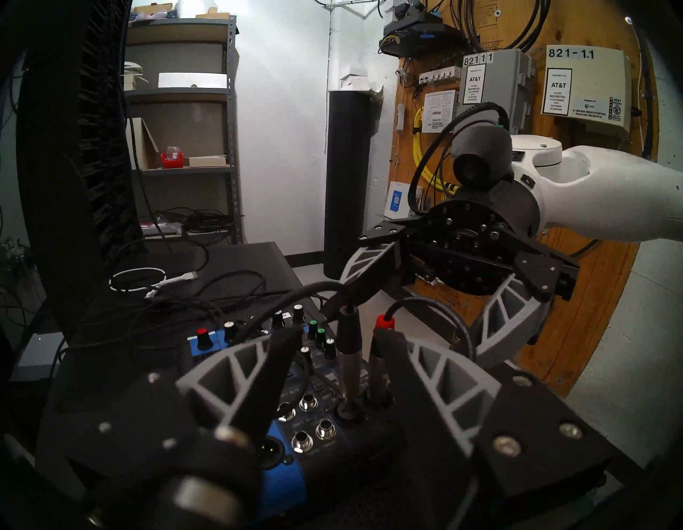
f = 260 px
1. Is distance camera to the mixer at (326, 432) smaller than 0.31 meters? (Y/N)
Y
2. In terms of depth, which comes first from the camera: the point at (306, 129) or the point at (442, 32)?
Between the point at (306, 129) and the point at (442, 32), the one more in the foreground is the point at (442, 32).
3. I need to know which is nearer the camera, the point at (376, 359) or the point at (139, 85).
In this photo, of the point at (376, 359) and the point at (139, 85), the one closer to the camera is the point at (376, 359).
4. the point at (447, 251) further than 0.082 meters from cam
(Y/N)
Y
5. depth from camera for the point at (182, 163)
From the lens, the point at (182, 163) is about 1.255 meters away.
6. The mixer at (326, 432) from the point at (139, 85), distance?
The mixer at (326, 432) and the point at (139, 85) sit about 1.705 meters from each other.
